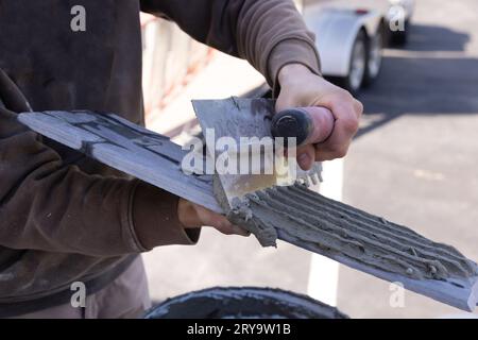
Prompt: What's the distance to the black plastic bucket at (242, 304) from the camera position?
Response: Close to 5.4 feet.

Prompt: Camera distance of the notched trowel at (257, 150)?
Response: Roughly 4.0 feet.

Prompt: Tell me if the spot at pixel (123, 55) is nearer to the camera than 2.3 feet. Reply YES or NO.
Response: NO

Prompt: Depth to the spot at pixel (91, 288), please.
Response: Looks like 5.3 feet.

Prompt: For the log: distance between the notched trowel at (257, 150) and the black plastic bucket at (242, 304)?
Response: Somewhere around 1.6 feet.

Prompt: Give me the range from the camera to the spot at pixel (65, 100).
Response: Approximately 4.7 feet.

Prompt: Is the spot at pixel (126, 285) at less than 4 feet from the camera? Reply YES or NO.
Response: NO

